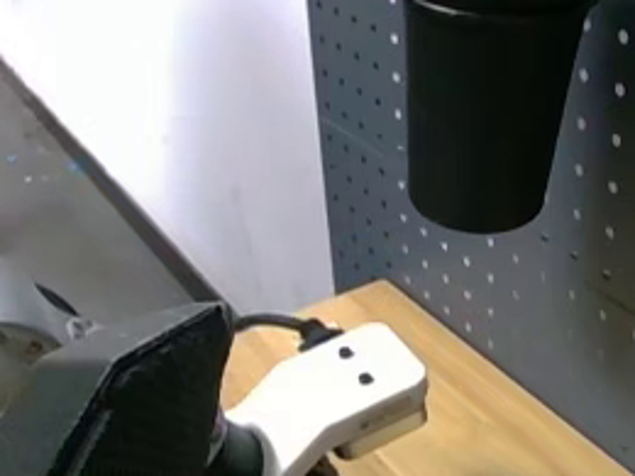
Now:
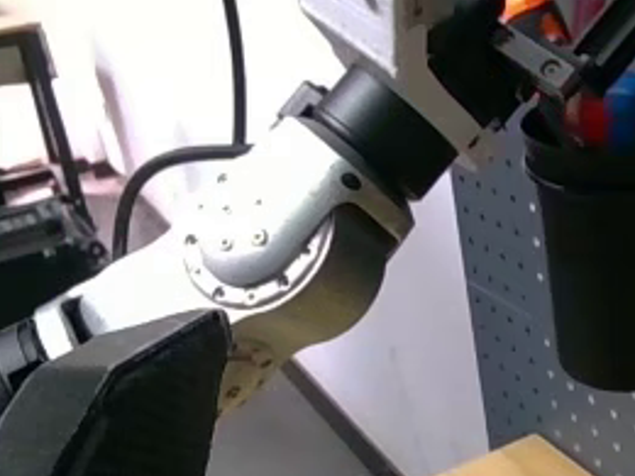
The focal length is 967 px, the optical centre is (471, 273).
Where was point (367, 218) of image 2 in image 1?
moved
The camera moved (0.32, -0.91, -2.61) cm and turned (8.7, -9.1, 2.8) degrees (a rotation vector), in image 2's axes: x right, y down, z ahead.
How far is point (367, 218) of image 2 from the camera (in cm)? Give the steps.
Match in image 1: it moved, so can't triangulate
Estimated depth ~ 31.5 cm
